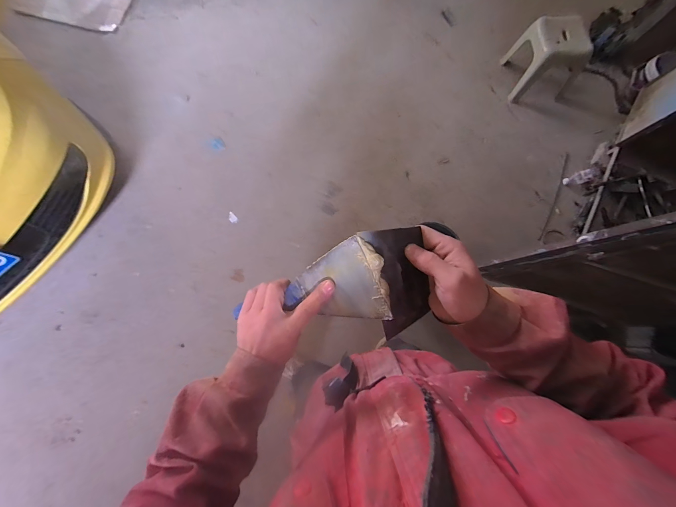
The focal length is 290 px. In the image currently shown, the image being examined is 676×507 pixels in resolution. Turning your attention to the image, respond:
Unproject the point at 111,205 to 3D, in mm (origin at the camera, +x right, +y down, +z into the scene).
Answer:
(-1164, -247, 1483)

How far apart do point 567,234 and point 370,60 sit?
4.972 ft

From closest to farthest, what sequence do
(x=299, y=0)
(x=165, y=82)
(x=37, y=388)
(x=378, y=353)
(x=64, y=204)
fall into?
(x=378, y=353) < (x=64, y=204) < (x=37, y=388) < (x=165, y=82) < (x=299, y=0)

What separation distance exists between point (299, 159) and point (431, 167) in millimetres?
792

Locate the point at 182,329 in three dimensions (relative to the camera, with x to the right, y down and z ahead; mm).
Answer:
(-771, 380, 1435)

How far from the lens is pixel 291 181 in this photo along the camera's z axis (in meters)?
1.631

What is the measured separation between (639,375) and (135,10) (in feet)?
9.690

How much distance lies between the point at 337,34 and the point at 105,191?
5.139 ft

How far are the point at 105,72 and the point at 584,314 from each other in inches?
114.39

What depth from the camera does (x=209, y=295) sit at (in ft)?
4.831

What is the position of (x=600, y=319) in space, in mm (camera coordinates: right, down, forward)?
(1134, 287, 1246)

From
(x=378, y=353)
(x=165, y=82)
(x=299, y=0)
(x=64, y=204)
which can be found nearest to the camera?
(x=378, y=353)

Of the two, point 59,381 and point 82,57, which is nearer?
point 59,381

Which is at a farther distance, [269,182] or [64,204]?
[269,182]

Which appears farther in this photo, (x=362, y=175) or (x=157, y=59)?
(x=157, y=59)

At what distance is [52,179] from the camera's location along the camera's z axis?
43.31 inches

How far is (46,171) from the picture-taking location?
1.082 meters

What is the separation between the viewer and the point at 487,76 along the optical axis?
1.814m

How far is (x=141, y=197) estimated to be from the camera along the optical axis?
1.525m

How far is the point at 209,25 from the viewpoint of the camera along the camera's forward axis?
1887 mm

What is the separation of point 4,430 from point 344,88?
2.462 m

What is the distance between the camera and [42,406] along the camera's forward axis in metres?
1.379

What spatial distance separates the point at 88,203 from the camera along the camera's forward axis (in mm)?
1299
